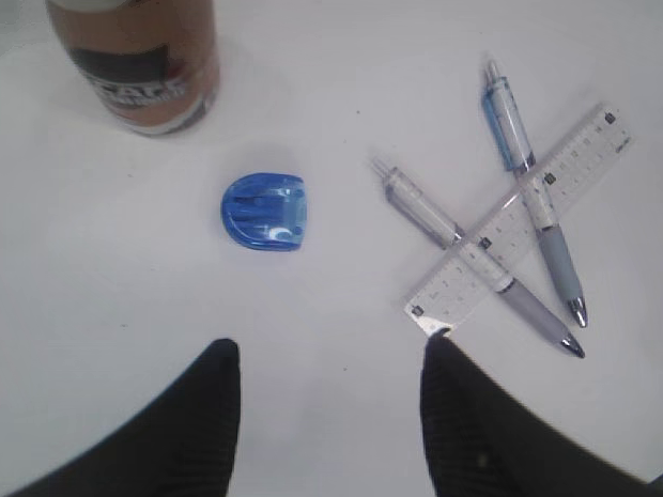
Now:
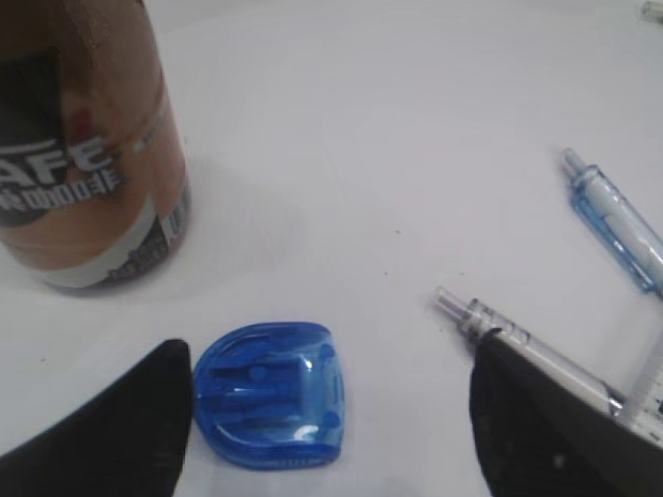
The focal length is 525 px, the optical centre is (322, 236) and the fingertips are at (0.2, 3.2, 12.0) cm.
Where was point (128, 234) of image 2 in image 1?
[186, 112]
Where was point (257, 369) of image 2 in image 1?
[258, 199]
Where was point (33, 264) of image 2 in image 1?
[128, 122]
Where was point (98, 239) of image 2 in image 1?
[170, 115]
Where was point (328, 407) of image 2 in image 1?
[296, 223]
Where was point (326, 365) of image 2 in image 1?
[297, 201]
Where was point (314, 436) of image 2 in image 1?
[287, 238]
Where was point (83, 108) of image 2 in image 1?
[175, 65]
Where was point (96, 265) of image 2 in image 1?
[166, 125]
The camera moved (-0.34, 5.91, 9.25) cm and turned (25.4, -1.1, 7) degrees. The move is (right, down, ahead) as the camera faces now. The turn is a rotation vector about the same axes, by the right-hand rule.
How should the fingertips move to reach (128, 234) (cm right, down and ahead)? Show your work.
In image 1: (186, 112)
Lens distortion: small
Corrected for the turn = (186, 112) rotated by (-25.4, 1.1, -7) degrees = (197, 365)
Shift in y = 365 - 234 = 131 px
Pixels from centre = 365 - 236 = 129 px
Depth = (focal length * move down - pixels from centre * move ahead) / shift = (525 * 5.91 - 129 * 9.25) / 131 = (3102.75 - 1193.25) / 131 = 1909.5 / 131 = 14.6 cm
Right of the camera = (x - centre x) * depth / focal length = (128 - 322) * 14.6 / 525 = -5.4 cm
Down from the camera = (y - centre y) * depth / focal length = (234 - 236) * 14.6 / 525 = -0.1 cm
Offset = (right, down, depth) - fingertips = (-5.4, -0.1, 14.6) - (0.2, 3.2, 12.0) = (-5.6, -3.3, 2.6) cm
Between the fingers? no
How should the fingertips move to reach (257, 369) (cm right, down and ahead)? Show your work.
In image 1: (258, 199)
Lens distortion: small
Corrected for the turn = (258, 199) rotated by (-25.4, 1.1, -7) degrees = (275, 449)
Shift in y = 449 - 369 = 80 px
Pixels from centre = 449 - 236 = 213 px
Depth = (focal length * move down - pixels from centre * move ahead) / shift = (525 * 5.91 - 213 * 9.25) / 80 = (3102.75 - 1970.25) / 80 = 1132.5 / 80 = 14.2 cm
Right of the camera = (x - centre x) * depth / focal length = (257 - 322) * 14.2 / 525 = -1.8 cm
Down from the camera = (y - centre y) * depth / focal length = (369 - 236) * 14.2 / 525 = 3.6 cm
Offset = (right, down, depth) - fingertips = (-1.8, 3.6, 14.2) - (0.2, 3.2, 12.0) = (-2.0, 0.4, 2.2) cm
Between the fingers? no
